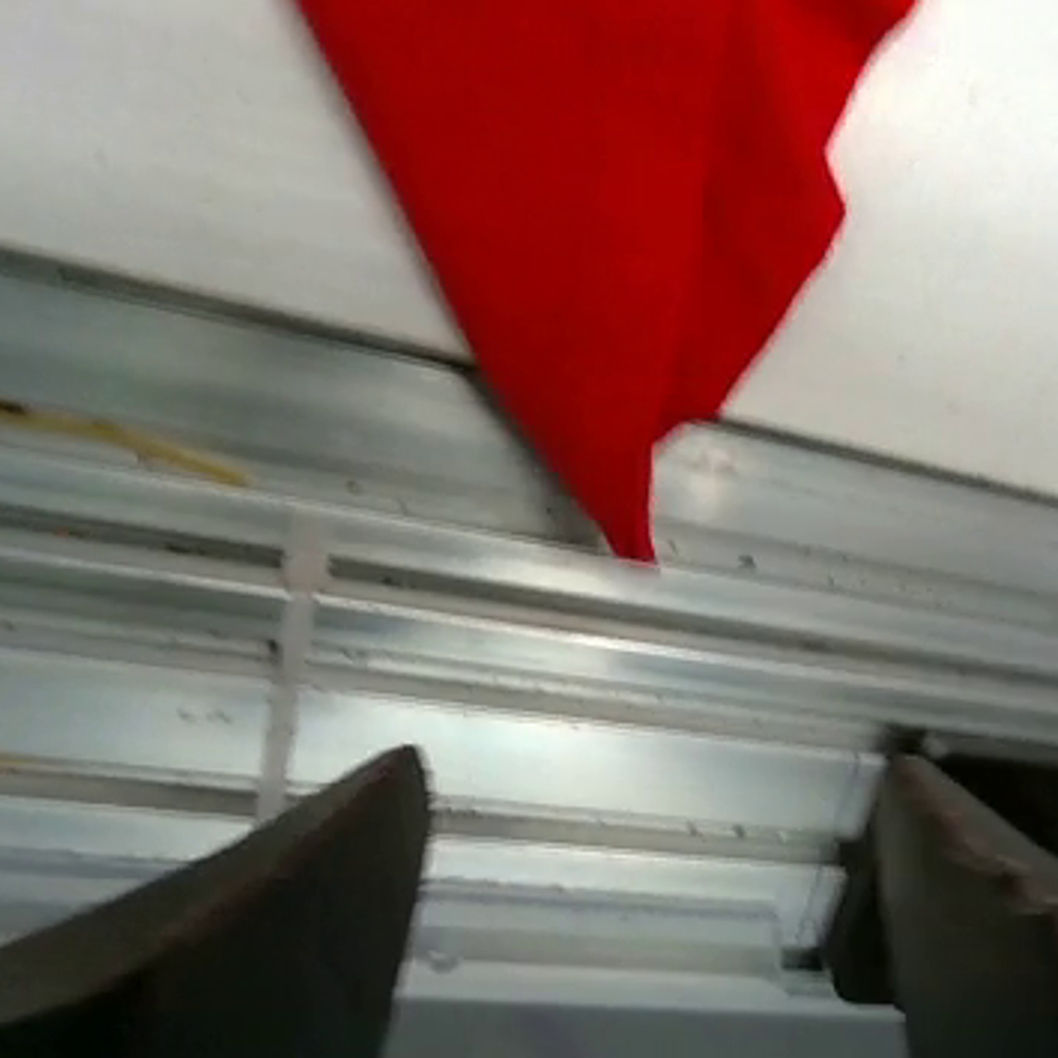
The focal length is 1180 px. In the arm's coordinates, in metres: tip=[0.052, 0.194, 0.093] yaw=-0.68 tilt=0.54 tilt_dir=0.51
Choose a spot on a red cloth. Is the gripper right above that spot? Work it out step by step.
Red cloth: at (599, 103)
Where the gripper would land: (574, 574)
Offset right in the picture ≈ 0.006 m
Offset up in the picture ≈ 0.083 m
Picture right, in the arm's axes = (cos(yaw), sin(yaw)) = (cos(-0.68), sin(-0.68)) = (0.778, -0.629)
Picture up, in the arm's axes = (-sin(yaw), cos(yaw)) = (0.629, 0.778)
Move = offset right * picture right + offset up * picture up = 0.006 * (0.778, -0.629) + 0.083 * (0.629, 0.778) = (0.057, 0.061) m
Target = tip + move = (0.052, 0.194) + (0.057, 0.061) = (0.109, 0.255) m
Length of the move = sqrt(0.057^2 + 0.061^2) = 0.083 m
Lined up (within 0.02 m)? 0.083 >= 0.02, so no
